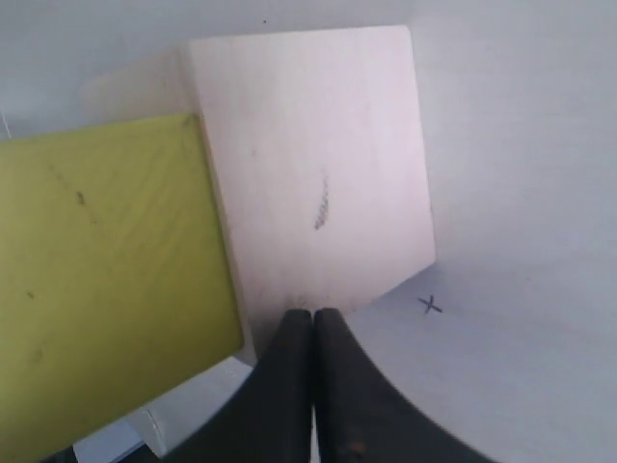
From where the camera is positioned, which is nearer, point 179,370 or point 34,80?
point 179,370

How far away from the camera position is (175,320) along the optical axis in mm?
107

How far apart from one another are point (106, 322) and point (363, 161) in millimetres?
78

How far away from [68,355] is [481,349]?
131 mm

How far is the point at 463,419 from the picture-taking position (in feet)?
0.602

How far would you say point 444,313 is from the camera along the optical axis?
0.173 meters

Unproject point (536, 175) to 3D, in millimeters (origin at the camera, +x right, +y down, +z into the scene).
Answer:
(64, -11, 134)

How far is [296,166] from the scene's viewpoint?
0.120 m

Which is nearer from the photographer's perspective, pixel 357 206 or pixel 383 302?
pixel 357 206

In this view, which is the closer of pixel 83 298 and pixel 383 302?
pixel 83 298

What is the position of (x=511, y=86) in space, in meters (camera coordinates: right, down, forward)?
(0.056, -0.035, 0.131)

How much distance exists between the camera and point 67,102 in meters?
0.419

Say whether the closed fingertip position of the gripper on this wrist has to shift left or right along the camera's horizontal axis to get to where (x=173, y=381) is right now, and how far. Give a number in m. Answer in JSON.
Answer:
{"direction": "left", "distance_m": 0.032}

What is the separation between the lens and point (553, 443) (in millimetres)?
157

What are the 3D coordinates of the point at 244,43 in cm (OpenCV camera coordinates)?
(-1.4, -3.7, 10.4)

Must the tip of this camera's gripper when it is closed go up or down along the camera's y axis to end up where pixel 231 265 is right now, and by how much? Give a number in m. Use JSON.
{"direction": "up", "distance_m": 0.021}

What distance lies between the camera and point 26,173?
0.275 feet

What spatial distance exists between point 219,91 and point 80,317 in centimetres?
5.4

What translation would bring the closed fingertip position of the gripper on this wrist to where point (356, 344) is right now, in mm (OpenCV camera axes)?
(8, -7, -23)

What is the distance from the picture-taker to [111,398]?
100mm

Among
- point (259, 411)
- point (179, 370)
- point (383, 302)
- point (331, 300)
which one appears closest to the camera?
point (259, 411)

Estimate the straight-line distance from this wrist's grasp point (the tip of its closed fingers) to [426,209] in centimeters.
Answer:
6.7

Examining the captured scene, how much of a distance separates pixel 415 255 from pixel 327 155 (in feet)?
0.180

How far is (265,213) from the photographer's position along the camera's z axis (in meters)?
0.115

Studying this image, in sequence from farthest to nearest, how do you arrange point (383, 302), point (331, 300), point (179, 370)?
point (383, 302) → point (331, 300) → point (179, 370)

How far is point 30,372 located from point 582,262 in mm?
135
